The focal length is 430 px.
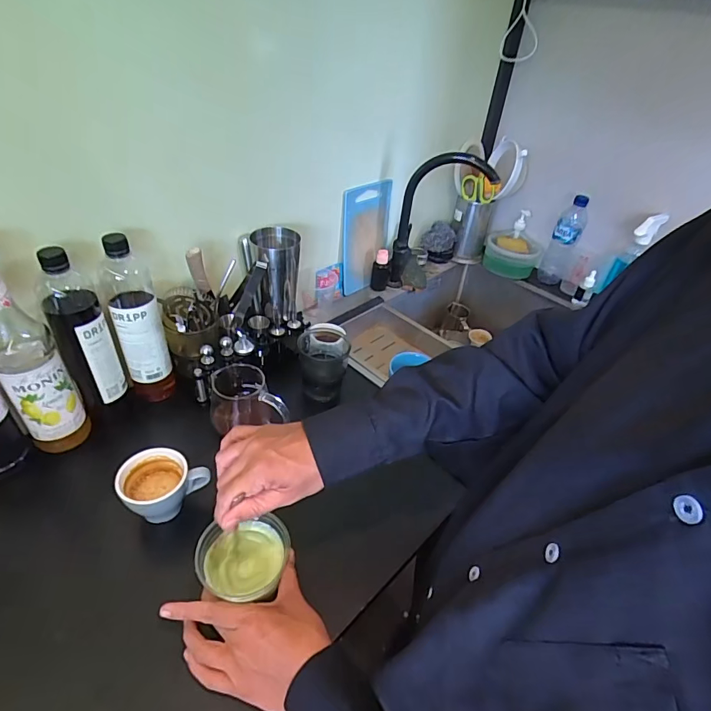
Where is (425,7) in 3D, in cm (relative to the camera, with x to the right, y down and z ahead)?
(9.1, -45.1, 55.9)

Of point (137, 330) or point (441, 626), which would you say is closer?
point (441, 626)

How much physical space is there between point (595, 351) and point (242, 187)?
2.678ft

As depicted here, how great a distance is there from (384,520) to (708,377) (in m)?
0.46

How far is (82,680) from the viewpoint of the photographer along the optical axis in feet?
1.45

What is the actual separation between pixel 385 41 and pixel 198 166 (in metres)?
0.48

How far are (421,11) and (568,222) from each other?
0.72 metres

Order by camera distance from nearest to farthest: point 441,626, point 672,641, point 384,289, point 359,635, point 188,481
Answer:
point 672,641 → point 441,626 → point 359,635 → point 188,481 → point 384,289

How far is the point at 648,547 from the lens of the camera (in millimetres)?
197

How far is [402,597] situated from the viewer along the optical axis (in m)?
0.52

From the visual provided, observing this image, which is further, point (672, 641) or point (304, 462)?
point (304, 462)

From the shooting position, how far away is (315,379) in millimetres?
739

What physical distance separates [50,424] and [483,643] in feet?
1.95

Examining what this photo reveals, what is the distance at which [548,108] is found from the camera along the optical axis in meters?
1.13

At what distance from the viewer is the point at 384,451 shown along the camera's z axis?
428 millimetres

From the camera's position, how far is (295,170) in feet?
2.83

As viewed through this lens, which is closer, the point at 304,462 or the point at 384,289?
the point at 304,462

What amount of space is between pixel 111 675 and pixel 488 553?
417 millimetres

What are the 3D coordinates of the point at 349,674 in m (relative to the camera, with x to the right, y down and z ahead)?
(-0.006, 0.326, 0.440)

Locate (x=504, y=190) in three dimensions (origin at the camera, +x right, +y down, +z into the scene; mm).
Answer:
(391, -432, 1130)

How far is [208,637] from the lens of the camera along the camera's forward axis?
44.9cm

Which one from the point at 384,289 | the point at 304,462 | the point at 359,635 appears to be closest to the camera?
the point at 304,462

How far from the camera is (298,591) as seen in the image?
0.49 m
